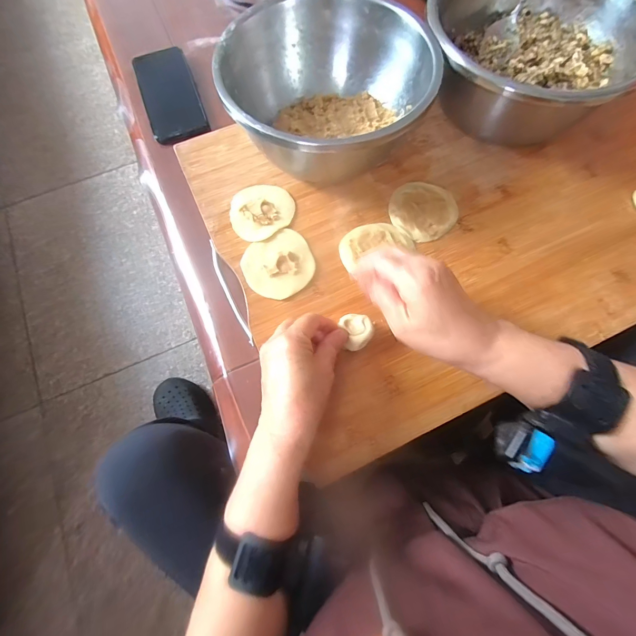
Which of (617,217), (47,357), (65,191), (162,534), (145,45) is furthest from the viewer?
(65,191)

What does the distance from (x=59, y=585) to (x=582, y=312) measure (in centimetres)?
100.1

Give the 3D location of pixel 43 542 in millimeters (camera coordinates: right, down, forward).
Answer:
(-567, 464, 709)

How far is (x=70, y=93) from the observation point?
3.589 ft

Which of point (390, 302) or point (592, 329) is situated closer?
point (390, 302)

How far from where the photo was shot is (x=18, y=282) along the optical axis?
0.90m

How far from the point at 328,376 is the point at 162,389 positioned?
0.57 meters

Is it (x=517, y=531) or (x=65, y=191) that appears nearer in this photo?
(x=517, y=531)

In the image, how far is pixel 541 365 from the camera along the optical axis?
0.25m

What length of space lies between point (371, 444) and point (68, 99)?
4.587ft

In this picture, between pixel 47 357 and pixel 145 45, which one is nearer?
pixel 145 45

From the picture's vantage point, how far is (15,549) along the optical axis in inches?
27.29

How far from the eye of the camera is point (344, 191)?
1.378 ft

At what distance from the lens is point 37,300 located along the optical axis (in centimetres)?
87.4

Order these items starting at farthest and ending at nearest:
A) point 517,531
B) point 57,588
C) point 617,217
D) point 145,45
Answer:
point 57,588 > point 145,45 > point 617,217 > point 517,531

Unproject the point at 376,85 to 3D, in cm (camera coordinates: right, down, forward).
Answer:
(7.6, -30.3, 44.5)

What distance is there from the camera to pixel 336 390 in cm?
33.6

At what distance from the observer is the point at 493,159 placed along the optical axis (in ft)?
1.43

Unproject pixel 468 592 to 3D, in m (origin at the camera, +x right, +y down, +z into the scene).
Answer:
(0.093, 0.169, 0.212)

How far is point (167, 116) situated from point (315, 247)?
0.965 feet

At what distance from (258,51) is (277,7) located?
42 mm

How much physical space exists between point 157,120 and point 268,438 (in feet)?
1.49

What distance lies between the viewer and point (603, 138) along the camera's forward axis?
43.4 cm
